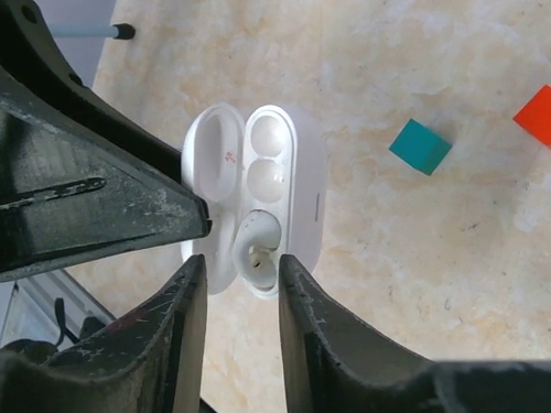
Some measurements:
Point column 122, row 209 or point column 252, row 393, which one's closer? Format: JSON

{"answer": "point column 122, row 209"}

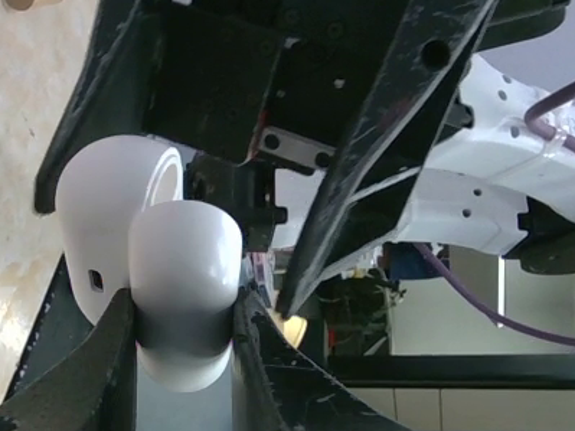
Point column 274, row 77 or point column 327, row 227, which one's closer? Format: JSON

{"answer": "point column 327, row 227"}

